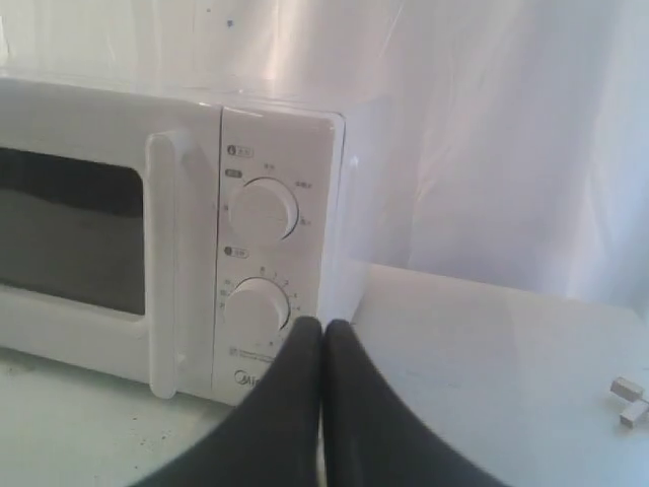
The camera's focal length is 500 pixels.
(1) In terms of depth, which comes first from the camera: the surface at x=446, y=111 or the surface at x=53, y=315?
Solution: surface at x=53, y=315
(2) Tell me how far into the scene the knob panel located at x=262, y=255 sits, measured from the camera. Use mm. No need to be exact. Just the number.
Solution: 361
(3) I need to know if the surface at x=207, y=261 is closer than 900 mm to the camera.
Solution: Yes
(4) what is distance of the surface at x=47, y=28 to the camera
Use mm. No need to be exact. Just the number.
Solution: 851
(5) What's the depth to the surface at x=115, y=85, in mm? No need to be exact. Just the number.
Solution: 395
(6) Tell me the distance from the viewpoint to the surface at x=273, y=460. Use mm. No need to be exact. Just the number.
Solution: 63
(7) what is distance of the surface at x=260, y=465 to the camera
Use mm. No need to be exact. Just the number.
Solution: 61
